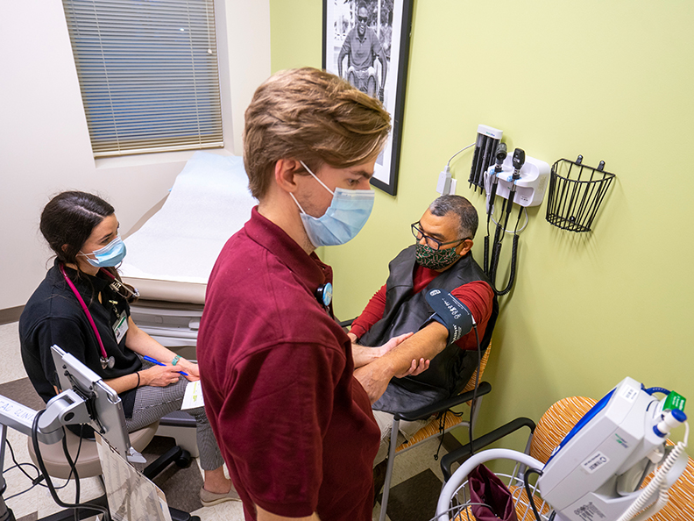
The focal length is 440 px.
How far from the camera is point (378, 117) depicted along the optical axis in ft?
2.59

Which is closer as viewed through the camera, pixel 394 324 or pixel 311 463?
pixel 311 463

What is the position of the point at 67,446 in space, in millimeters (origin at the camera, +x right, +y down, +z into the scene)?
(-958, 636, 1518)

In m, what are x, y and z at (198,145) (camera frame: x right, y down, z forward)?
(-1.16, -0.90, 3.46)

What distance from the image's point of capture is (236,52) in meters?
3.12

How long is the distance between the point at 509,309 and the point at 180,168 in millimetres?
2561

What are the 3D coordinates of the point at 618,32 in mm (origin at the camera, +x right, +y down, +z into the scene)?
(703, -592, 1145)

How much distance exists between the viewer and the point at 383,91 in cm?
205

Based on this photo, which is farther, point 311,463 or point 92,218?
point 92,218

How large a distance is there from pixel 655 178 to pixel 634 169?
58 mm

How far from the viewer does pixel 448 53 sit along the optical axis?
1.67 metres

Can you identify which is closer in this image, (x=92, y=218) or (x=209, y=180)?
(x=92, y=218)

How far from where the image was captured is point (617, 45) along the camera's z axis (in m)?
1.15

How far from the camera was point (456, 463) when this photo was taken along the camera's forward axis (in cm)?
210

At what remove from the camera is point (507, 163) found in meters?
1.50

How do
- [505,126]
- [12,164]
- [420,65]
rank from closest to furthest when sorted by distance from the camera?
[505,126] → [420,65] → [12,164]

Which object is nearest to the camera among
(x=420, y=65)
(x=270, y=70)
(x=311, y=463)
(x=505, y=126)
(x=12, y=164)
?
(x=311, y=463)

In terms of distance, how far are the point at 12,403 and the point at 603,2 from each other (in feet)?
5.88

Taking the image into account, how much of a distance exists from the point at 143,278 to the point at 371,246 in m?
1.19

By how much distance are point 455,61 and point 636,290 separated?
1.01m

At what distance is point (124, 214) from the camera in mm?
3124

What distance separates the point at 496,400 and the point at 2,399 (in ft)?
5.39

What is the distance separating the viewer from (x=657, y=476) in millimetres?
782
